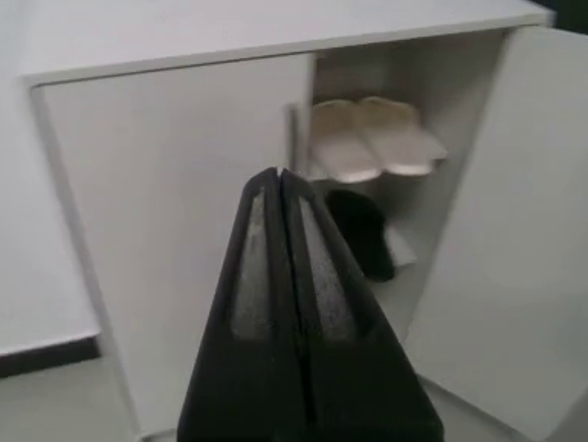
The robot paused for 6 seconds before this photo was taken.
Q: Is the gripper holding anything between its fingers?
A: No, the gripper's fingers are together with nothing held between them.
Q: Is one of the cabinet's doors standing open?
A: Yes, the door on the right is standing open.
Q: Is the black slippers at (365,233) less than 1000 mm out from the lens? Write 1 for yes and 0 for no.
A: 1
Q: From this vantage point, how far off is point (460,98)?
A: roughly 656 mm
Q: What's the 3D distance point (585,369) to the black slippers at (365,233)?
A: roughly 348 mm
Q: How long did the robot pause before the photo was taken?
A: The robot paused for 6 seconds.
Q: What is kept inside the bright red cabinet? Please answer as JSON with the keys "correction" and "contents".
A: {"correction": "The cabinet is white, not bright red.", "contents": "pale slippers with something dark below them"}
